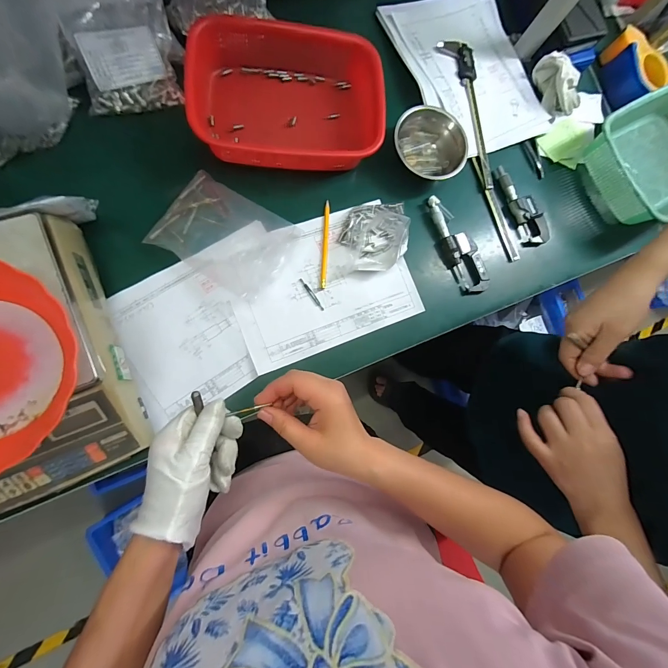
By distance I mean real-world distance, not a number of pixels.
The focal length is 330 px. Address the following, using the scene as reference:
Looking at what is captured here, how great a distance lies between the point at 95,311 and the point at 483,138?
0.674 m

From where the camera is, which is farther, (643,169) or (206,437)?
(643,169)

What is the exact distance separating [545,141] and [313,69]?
0.445m

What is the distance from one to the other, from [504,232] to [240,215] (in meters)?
0.461

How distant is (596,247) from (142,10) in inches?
32.87

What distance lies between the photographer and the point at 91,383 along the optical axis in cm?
36.9

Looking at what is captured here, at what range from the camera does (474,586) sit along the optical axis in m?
0.201

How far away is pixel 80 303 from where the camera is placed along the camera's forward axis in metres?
0.396

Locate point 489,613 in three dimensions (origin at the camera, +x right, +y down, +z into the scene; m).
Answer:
(0.087, 0.157, 0.185)

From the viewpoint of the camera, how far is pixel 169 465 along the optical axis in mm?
258

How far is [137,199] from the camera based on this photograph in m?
0.519

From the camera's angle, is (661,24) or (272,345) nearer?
(272,345)

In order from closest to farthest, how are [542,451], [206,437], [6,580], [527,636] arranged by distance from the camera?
[527,636], [206,437], [542,451], [6,580]

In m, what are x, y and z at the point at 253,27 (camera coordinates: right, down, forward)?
(-0.127, -0.482, 0.522)

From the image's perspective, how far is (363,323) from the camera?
54.1 cm

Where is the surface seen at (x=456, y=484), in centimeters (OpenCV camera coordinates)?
(11.3, 13.8, 30.5)

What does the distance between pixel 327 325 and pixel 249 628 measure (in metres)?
0.389

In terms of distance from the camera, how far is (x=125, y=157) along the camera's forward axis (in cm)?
51.6

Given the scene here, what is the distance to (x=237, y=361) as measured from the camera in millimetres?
504

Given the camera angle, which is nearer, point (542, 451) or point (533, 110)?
point (542, 451)

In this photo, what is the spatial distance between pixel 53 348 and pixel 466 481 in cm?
44.5

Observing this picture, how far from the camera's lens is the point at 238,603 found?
21.2cm

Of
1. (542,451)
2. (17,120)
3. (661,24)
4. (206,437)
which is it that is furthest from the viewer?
(661,24)
